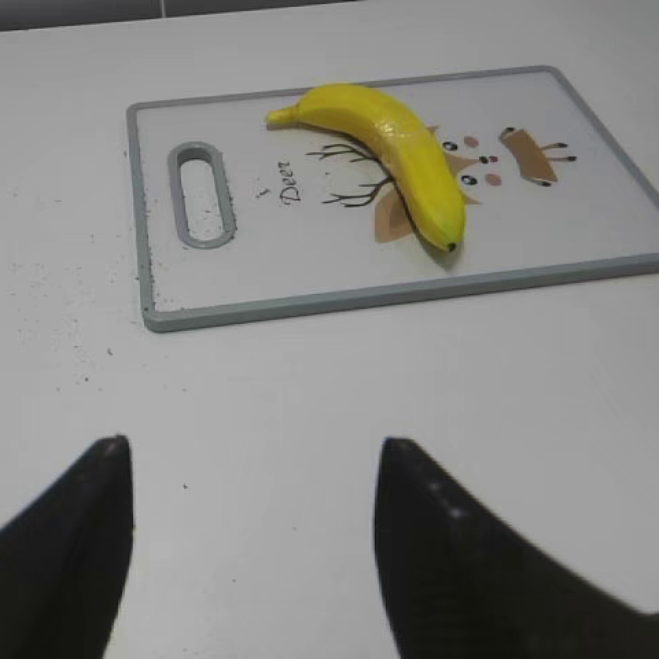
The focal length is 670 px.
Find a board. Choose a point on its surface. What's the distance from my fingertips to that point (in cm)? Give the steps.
Where the fingertips would meet: at (252, 492), depth ≈ 12.0 cm
Board: at (567, 234), depth ≈ 44.2 cm
Forward = object depth - fingertip depth = 44.2 - 12.0 = 32.2 cm
Right of the fingertips ≈ 21.1 cm
Down from the fingertips ≈ -8.2 cm
Distance = √(forward² + right² + down²) = √(32.2² + 21.1² + (-8.2)²) = 39.4 cm
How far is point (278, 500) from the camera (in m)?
0.340
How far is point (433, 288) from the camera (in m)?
0.414
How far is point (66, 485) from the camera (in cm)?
9.7
